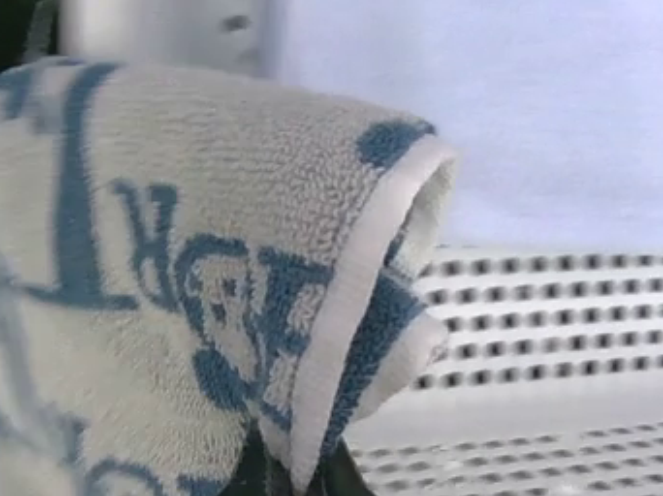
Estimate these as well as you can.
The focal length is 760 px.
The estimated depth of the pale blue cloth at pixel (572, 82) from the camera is 25.6 cm.
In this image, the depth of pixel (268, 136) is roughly 12.7 cm.
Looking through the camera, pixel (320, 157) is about 11.9 cm away.
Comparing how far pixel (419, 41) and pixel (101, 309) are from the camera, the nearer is pixel (101, 309).
